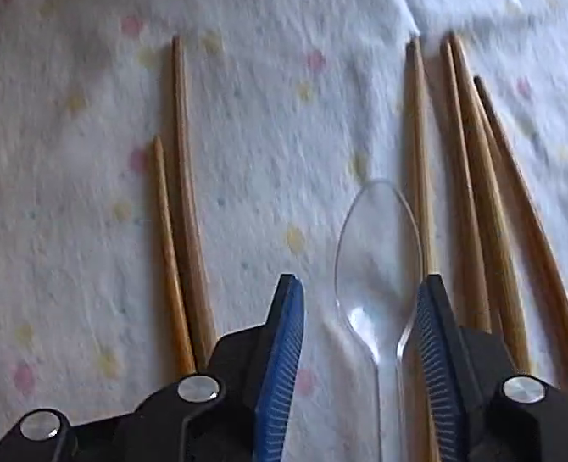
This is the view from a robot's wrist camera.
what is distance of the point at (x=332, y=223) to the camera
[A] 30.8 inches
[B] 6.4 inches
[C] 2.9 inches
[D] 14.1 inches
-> B
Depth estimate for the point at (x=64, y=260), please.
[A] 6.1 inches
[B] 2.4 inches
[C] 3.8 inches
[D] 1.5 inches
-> A
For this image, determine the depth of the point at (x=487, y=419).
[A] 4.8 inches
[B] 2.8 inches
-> B
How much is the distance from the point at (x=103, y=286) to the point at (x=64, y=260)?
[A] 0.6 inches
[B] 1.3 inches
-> A
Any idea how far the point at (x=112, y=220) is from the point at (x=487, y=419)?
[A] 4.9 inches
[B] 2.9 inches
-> A
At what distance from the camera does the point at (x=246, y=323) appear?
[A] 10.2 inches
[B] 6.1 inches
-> B
